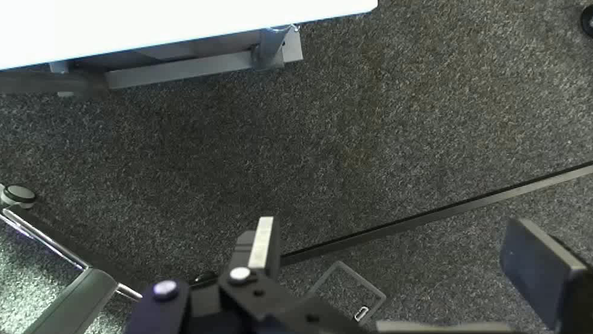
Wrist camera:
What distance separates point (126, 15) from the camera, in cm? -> 39.7 cm
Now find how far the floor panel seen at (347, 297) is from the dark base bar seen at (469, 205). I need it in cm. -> 45.4 cm
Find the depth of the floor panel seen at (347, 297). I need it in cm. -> 122.8 cm
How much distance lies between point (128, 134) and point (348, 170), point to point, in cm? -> 61.0 cm
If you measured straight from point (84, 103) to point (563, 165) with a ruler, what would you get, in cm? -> 137.2 cm
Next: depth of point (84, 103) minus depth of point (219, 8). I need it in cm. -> 69.4 cm
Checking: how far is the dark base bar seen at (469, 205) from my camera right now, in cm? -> 119.9 cm
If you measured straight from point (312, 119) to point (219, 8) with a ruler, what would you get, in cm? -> 75.3 cm
